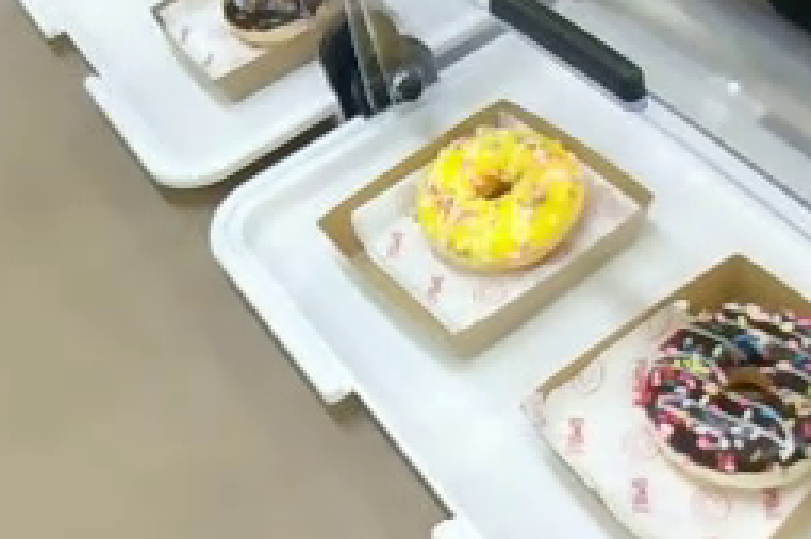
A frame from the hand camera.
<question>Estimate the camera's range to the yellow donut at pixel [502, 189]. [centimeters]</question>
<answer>63.7 cm</answer>
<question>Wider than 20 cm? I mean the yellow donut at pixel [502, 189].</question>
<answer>no</answer>
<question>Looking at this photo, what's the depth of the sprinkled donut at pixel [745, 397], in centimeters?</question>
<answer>48.5 cm</answer>
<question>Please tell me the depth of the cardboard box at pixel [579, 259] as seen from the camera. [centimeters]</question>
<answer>59.2 cm</answer>
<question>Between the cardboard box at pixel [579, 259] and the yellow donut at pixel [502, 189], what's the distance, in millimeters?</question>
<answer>69 mm</answer>
